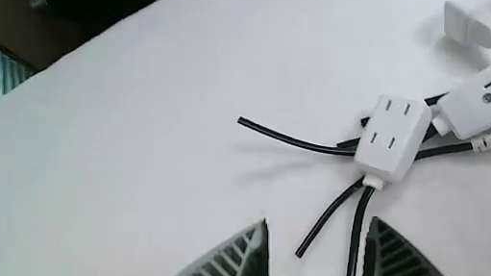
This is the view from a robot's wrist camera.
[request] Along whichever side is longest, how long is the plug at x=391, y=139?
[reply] Around 50 millimetres.
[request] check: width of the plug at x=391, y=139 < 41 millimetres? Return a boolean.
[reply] True
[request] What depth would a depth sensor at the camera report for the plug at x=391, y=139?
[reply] Around 226 millimetres.
